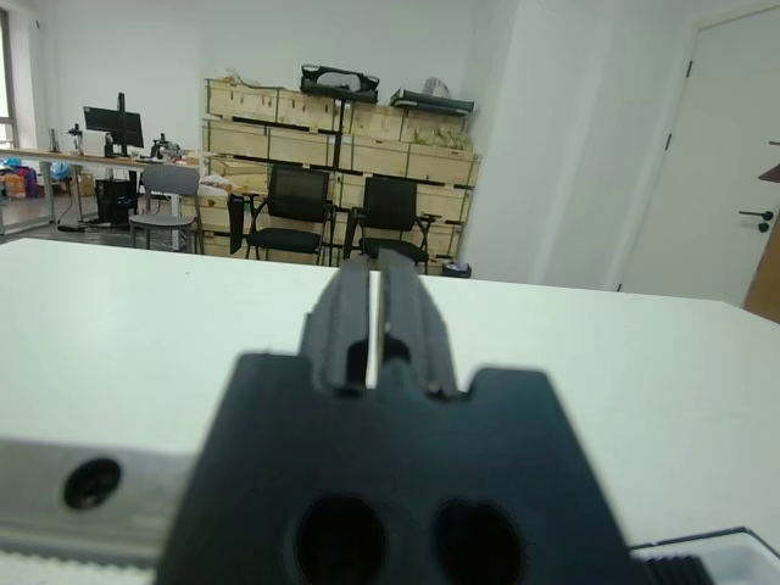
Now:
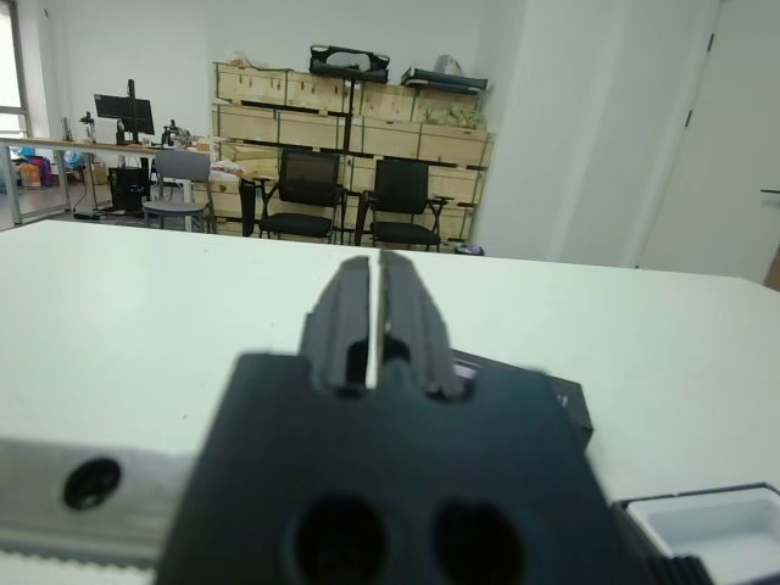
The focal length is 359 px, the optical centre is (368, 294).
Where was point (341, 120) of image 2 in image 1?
[331, 138]
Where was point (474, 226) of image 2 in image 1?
[462, 243]
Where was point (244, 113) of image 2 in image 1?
[234, 129]
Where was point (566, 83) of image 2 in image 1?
[549, 107]
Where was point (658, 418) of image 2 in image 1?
[640, 454]
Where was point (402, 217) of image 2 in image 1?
[391, 234]
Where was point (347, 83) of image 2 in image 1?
[338, 102]
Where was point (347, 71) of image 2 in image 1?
[338, 91]
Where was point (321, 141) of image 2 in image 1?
[311, 158]
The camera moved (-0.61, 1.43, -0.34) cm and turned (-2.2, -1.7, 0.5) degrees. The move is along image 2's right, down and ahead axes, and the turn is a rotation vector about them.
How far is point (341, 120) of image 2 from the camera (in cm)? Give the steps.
Same point in image 1: (331, 138)
Lens distortion: small
Without the rotation = (331, 138) rotated by (2.2, 1.7, -0.5) degrees = (340, 122)
Shift in y = 122 - 120 = 2 px, too small to triangulate
Depth by eye: about 284.5 cm
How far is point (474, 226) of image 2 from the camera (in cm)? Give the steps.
Same point in image 1: (462, 243)
Lens distortion: small
Without the rotation = (462, 243) rotated by (2.2, 1.7, -0.5) degrees = (474, 227)
Shift in y = 227 - 226 = 1 px, too small to triangulate
Depth by eye: about 288.7 cm
